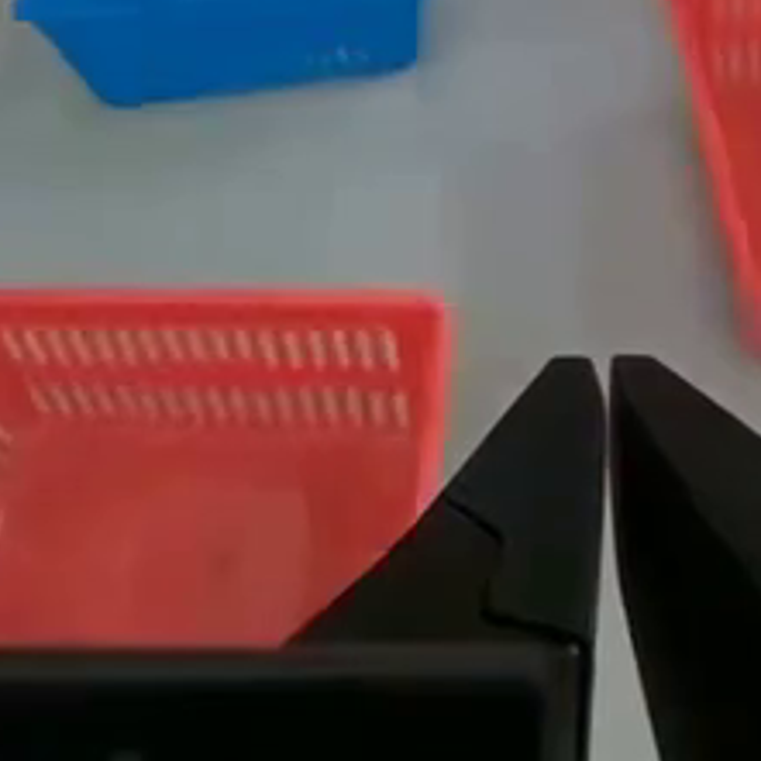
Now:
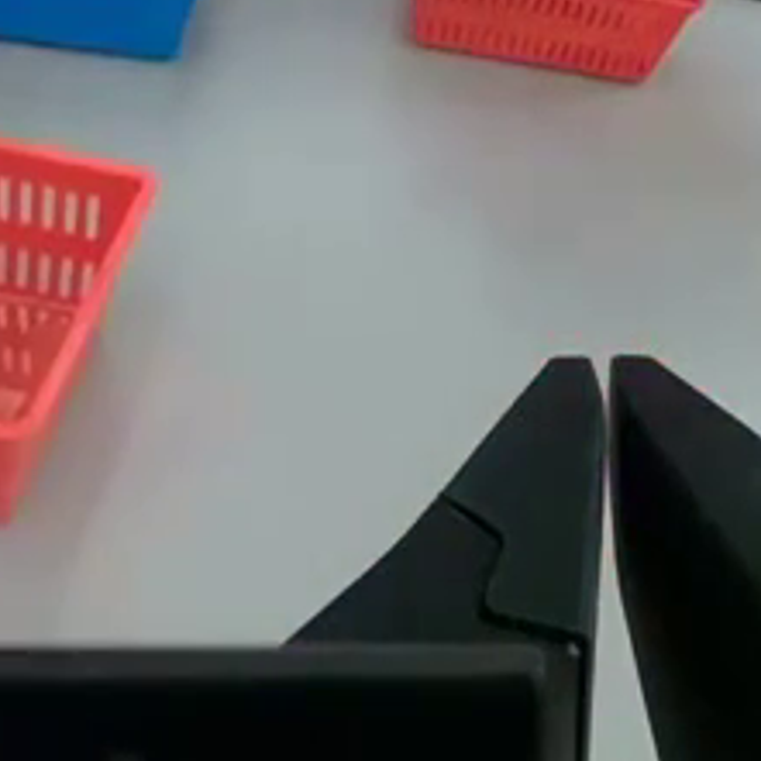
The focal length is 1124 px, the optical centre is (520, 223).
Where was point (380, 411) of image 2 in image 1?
hidden
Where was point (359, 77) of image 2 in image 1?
[623, 23]
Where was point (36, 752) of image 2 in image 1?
on the gripper
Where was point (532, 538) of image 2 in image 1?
on the gripper
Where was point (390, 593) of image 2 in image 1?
on the gripper
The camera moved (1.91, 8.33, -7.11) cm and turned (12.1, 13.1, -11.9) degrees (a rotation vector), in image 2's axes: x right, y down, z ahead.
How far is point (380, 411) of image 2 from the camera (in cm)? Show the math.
Match in image 1: hidden, so can't triangulate
Depth ~ 36.9 cm
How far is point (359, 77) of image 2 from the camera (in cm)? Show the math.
Match in image 1: (623, 23)
Lens distortion: small
Corrected for the turn = (623, 23) rotated by (-12.1, -13.1, 11.9) degrees = (380, 260)
Shift in y = 260 - 77 = 183 px
Pixels from centre = 260 - 223 = 37 px
Depth = (focal length * move down - pixels from centre * move ahead) / shift = (1124 * 8.33 - 37 * (-7.11)) / 183 = (9362.92 - (-263.07)) / 183 = 9625.99 / 183 = 52.6 cm
